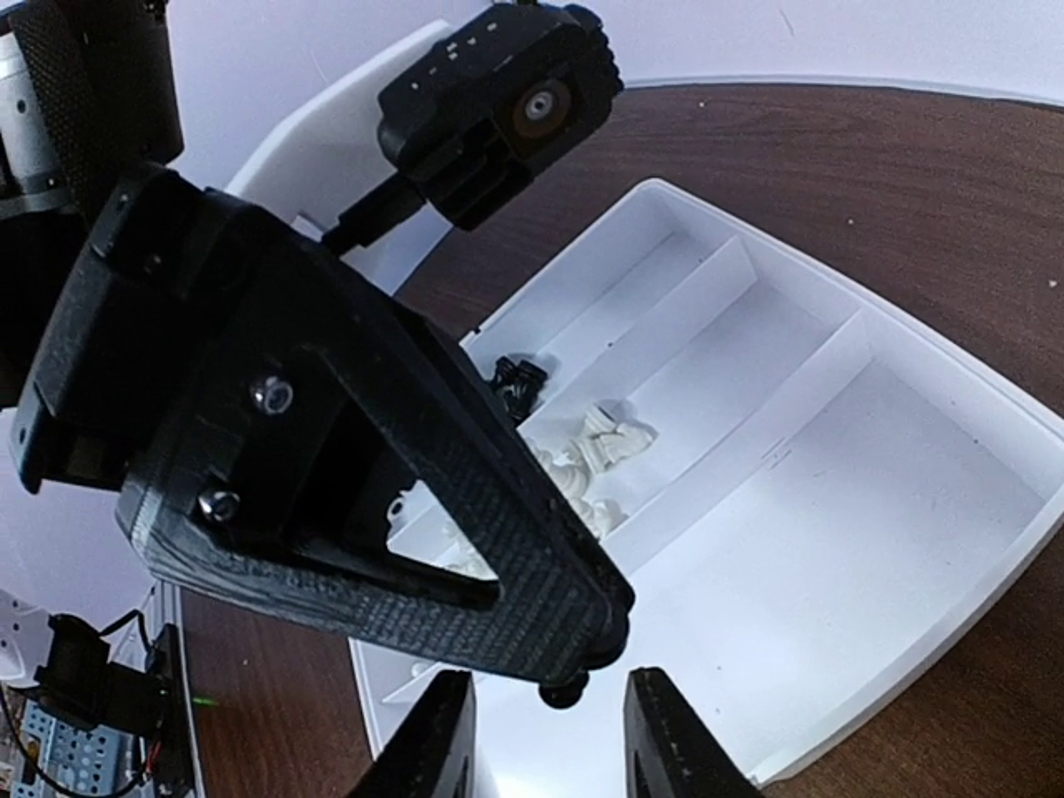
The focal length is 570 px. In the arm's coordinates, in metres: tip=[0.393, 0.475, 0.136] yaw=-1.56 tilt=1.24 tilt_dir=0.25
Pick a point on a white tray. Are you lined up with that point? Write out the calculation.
White tray: at (848, 486)
Where the gripper would land, going straight down: (550, 696)
Offset right in the image ≈ 0.061 m
Offset up in the image ≈ 0.079 m
Image right, in the arm's axes = (cos(yaw), sin(yaw)) = (cos(-1.56), sin(-1.56)) = (0.011, -1.000)
Image up, in the arm's axes = (-sin(yaw), cos(yaw)) = (1.000, 0.011)
Move = offset right × image right + offset up × image up = 0.061 × (0.011, -1.000) + 0.079 × (1.000, 0.011) = (0.080, -0.060) m
Target = tip + move = (0.393, 0.475) + (0.080, -0.060) = (0.473, 0.415) m
Distance to move = √(0.080² + (-0.060)²) = 0.100 m
Lined up (within 0.02 m)? 0.100 ≥ 0.02, so no
